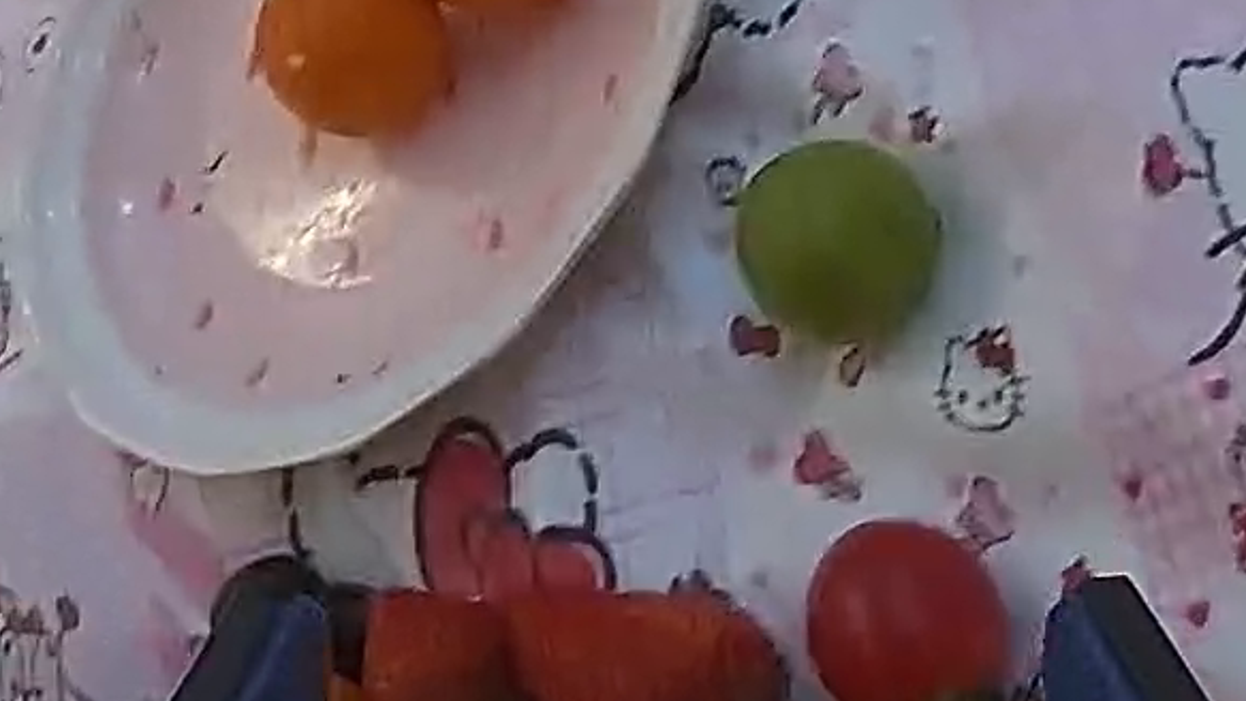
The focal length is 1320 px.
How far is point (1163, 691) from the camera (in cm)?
9.3
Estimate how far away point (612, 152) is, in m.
0.24
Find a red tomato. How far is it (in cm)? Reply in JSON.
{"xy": [909, 633], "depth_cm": 17.4}
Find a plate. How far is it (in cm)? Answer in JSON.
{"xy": [244, 285], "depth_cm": 29.9}
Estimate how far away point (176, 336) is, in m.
0.29
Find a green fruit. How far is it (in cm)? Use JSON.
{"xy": [838, 227], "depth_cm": 20.6}
